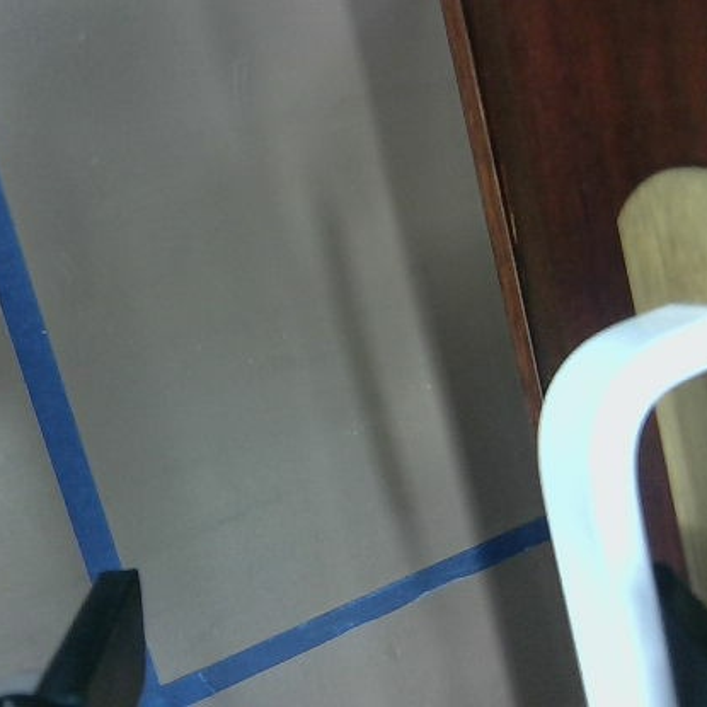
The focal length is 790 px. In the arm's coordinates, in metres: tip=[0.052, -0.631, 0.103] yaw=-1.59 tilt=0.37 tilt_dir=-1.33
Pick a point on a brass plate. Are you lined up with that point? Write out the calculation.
Brass plate: at (706, 239)
Where the gripper would land: (240, 471)
Offset right in the picture: about 0.042 m
Offset up in the picture: about 0.068 m
Picture right, in the arm's axes = (cos(yaw), sin(yaw)) = (cos(-1.59), sin(-1.59)) = (-0.019, -1.000)
Picture up, in the arm's axes = (-sin(yaw), cos(yaw)) = (1.000, -0.019)
Move = offset right * picture right + offset up * picture up = 0.042 * (-0.019, -1.000) + 0.068 * (1.000, -0.019) = (0.067, -0.043) m
New position = tip + move = (0.052, -0.631) + (0.067, -0.043) = (0.119, -0.674) m
Distance to move = sqrt(0.067^2 + (-0.043)^2) = 0.080 m
Lined up (within 0.02 m)? 0.080 >= 0.02, so no
